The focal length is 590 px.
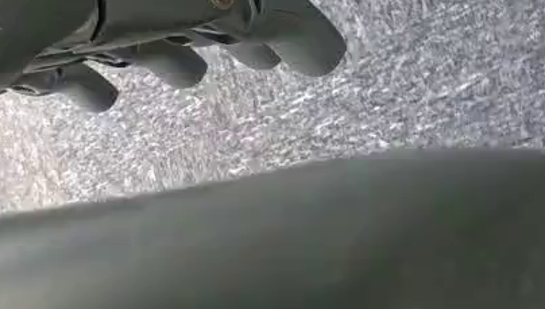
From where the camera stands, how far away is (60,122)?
120.7 cm

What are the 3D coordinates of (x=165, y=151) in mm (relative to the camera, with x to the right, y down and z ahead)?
(-183, -5, 980)

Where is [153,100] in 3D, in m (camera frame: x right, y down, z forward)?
(-0.207, -0.093, 1.001)

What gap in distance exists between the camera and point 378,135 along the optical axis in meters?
0.718

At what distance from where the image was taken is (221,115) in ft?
2.929

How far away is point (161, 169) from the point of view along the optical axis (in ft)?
3.237

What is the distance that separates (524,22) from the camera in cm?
61.6

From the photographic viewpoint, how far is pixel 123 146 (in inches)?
41.63

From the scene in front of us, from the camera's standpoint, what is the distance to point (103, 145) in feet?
3.614

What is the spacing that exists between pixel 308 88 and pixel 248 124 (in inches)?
4.49

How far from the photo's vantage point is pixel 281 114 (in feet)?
2.673

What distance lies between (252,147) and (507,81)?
0.344 meters

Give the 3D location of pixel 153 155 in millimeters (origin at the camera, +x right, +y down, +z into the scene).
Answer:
(-208, 2, 1002)

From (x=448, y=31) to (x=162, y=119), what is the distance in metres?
0.490

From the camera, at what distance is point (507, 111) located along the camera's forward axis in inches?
24.62

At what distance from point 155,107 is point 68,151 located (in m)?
0.306

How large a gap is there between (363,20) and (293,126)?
6.24 inches
